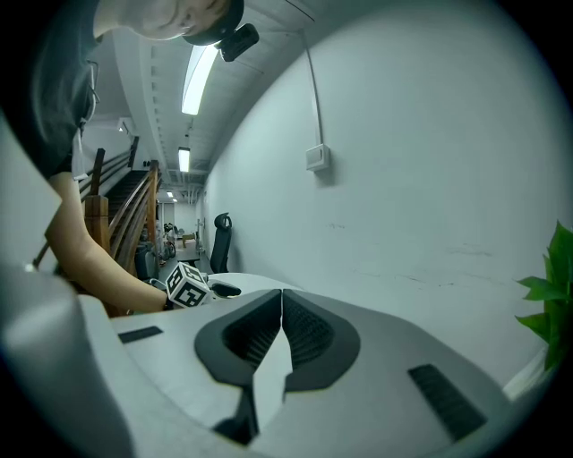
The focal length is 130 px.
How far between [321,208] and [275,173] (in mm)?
389

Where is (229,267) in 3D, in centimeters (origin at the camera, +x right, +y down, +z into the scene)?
(-71.5, 51.8, 163.0)

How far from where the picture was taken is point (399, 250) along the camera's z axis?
308 millimetres

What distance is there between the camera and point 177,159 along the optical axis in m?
2.596

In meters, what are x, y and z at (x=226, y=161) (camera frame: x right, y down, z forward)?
(-0.795, -0.879, 1.632)

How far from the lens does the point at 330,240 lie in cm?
49.1

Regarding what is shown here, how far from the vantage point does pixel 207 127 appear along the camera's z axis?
66.79 inches

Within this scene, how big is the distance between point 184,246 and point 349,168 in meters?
4.346

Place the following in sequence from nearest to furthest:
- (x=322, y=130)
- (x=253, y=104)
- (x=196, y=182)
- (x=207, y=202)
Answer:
(x=322, y=130) → (x=253, y=104) → (x=207, y=202) → (x=196, y=182)

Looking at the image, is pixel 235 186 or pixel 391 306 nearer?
pixel 391 306

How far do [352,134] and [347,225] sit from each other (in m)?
0.321

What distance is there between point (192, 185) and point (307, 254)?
396.8cm

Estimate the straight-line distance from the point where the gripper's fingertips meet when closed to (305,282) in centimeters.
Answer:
54.1

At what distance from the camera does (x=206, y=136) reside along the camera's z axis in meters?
1.939

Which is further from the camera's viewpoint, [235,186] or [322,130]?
[235,186]

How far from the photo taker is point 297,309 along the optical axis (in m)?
0.085

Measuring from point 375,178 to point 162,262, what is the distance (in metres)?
3.913

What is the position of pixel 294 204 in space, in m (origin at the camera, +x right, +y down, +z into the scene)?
(0.042, -0.107, 0.640)

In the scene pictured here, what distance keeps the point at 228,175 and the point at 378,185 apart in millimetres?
1589

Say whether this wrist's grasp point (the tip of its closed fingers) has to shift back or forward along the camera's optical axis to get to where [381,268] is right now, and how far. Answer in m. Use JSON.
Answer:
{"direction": "forward", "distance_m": 0.240}

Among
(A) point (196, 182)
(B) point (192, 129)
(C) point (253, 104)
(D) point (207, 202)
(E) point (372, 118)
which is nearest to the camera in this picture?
(E) point (372, 118)

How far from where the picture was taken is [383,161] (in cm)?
32.5

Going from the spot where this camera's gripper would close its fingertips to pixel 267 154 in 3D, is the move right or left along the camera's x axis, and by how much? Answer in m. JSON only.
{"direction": "left", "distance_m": 0.110}

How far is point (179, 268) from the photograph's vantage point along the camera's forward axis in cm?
24.5

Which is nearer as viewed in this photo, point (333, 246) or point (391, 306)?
point (391, 306)

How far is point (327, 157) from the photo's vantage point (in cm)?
45.9

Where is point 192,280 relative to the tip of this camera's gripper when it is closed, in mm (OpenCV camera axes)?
(-181, 56, 125)
